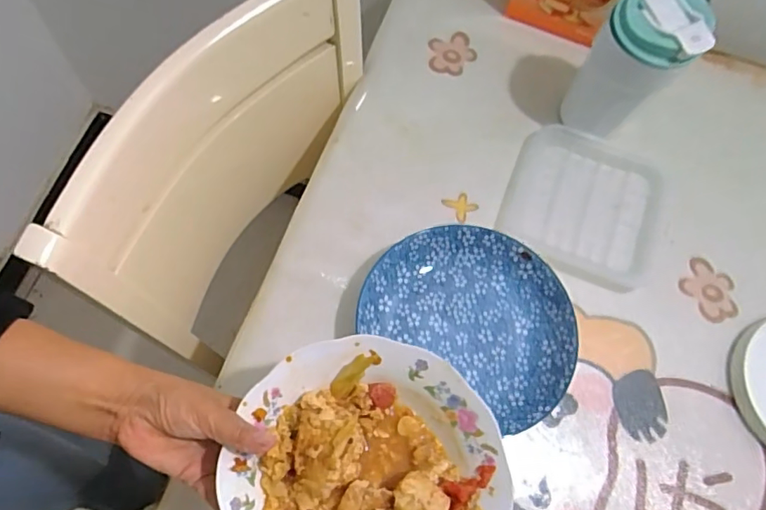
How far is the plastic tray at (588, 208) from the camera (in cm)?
56.4
